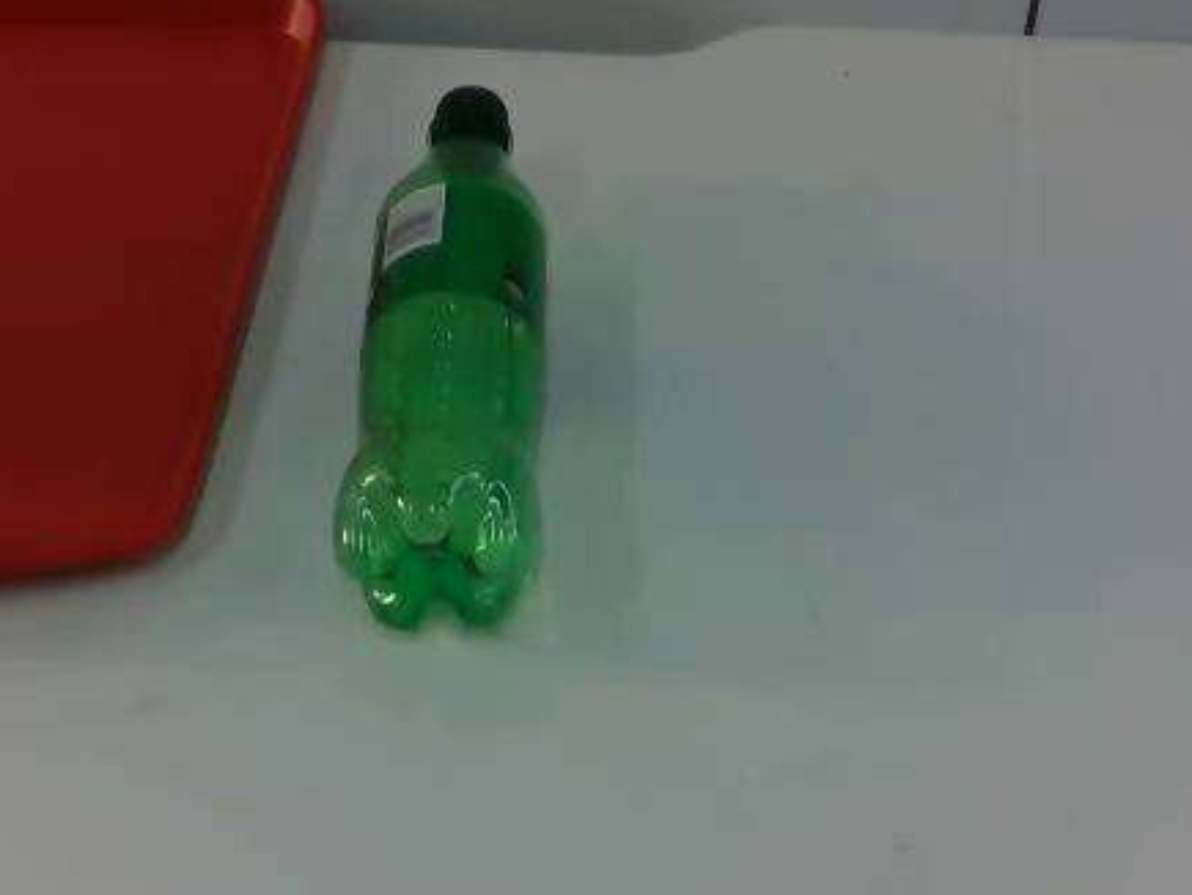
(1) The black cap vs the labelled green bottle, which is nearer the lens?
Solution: labelled green bottle
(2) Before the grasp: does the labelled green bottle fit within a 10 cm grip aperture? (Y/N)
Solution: Y.
